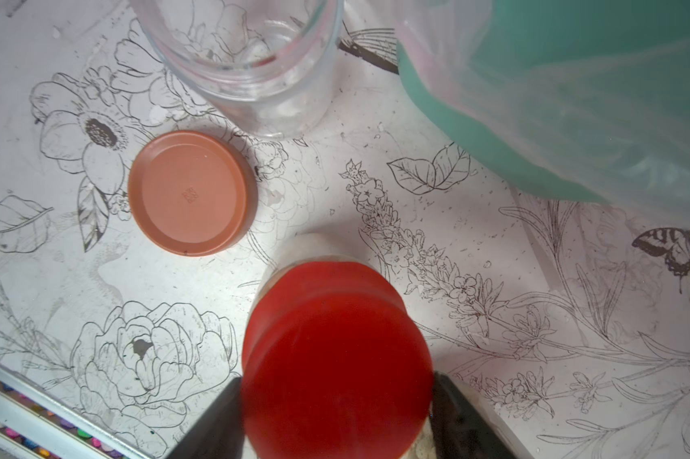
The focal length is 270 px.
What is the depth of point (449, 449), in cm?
8.1
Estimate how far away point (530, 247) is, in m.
0.226
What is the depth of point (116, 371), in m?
0.219
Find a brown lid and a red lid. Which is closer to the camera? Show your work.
Brown lid: at (192, 184), depth ≈ 18.8 cm
Red lid: at (335, 395), depth ≈ 8.5 cm
Comparison: 8.5 < 18.8
Closer: red lid
